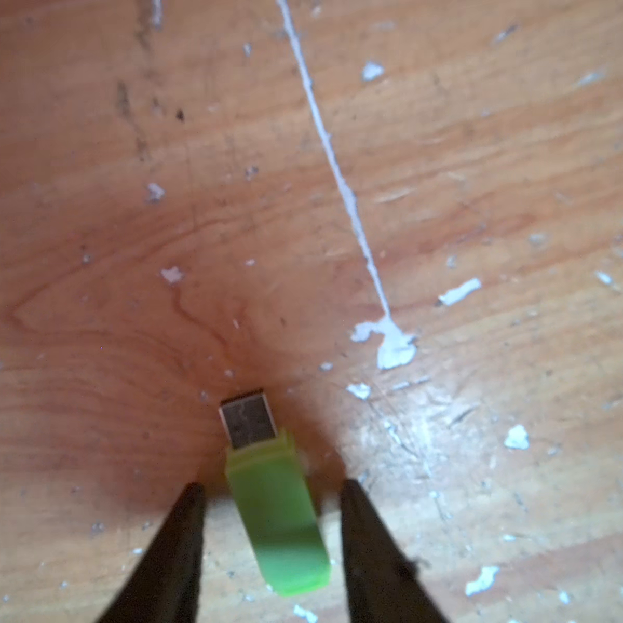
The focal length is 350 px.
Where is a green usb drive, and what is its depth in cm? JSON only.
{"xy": [264, 474], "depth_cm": 8.2}
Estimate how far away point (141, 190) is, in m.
0.08
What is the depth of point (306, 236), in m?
0.08
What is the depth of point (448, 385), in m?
0.09
